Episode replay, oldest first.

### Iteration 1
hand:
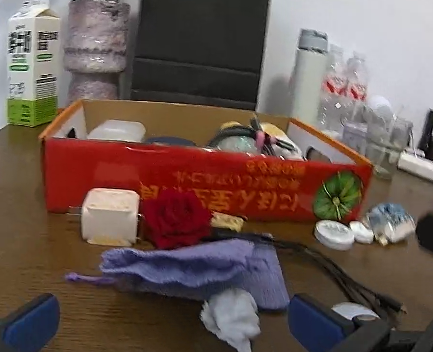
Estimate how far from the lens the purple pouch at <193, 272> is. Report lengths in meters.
I'd say 0.212 m.


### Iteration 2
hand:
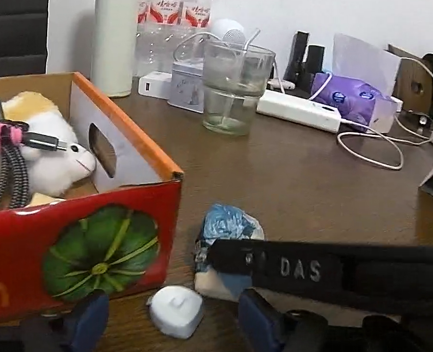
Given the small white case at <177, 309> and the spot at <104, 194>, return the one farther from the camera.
The small white case at <177, 309> is further.

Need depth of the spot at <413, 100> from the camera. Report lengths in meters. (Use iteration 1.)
Roughly 0.900 m from the viewpoint.

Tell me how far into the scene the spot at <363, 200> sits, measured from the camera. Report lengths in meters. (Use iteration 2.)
It's roughly 0.353 m from the lens.

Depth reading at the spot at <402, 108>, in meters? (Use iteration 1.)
Close to 0.904 m.

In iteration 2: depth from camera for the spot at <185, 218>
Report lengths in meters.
The camera is 0.263 m from the spot at <185, 218>.

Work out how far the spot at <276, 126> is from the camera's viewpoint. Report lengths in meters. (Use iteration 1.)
Approximately 0.553 m.

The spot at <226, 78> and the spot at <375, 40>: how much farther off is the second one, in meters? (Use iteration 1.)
Just about 0.125 m.

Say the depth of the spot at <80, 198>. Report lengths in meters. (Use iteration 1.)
It's roughly 0.303 m from the lens.

